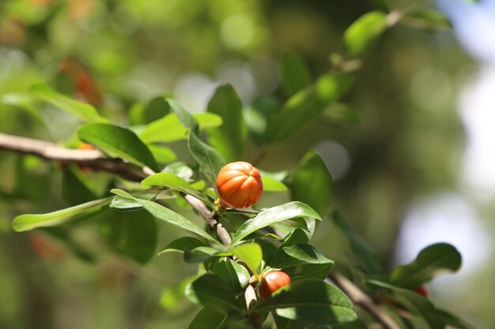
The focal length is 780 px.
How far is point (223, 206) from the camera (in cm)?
27.7
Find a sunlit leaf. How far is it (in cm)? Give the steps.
Location: (167, 215)
Edges: (114, 188), (218, 242)
Size in pixels = sqrt((218 - 114)^2 + (242 - 188)^2) = 117 px
True size: about 3.7 cm
Distance = focal length * true size / size in pixels = 780 * 3.7 / 117 = 24.7 cm
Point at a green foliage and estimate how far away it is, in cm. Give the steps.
Location: (118, 143)
Edges: (81, 126), (159, 168)
Size in pixels = sqrt((159 - 81)^2 + (168 - 126)^2) = 89 px
True size: about 3.5 cm
Distance = focal length * true size / size in pixels = 780 * 3.5 / 89 = 30.7 cm
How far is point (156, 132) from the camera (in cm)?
33.2
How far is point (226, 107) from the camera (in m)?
0.38
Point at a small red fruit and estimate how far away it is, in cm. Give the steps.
Location: (239, 185)
Edges: (232, 207), (245, 162)
Size in pixels = sqrt((245 - 232)^2 + (207 - 162)^2) = 47 px
True size: about 1.6 cm
Distance = focal length * true size / size in pixels = 780 * 1.6 / 47 = 26.6 cm
